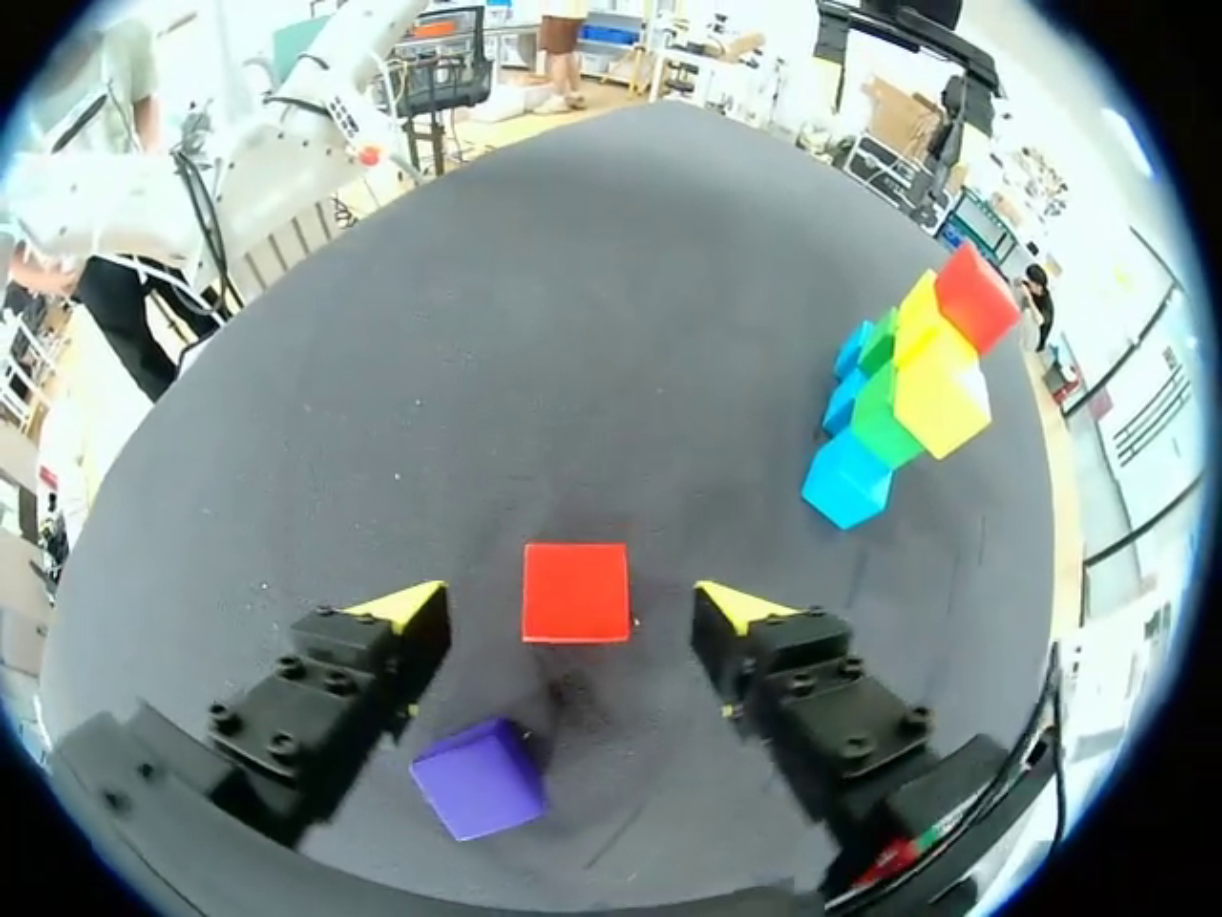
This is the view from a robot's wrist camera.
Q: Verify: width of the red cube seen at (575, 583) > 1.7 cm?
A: Yes
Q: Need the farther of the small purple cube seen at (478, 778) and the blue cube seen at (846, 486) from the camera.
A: The blue cube
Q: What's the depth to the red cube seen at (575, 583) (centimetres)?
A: 11.3 cm
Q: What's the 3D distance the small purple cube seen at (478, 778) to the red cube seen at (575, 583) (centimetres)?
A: 6.8 cm
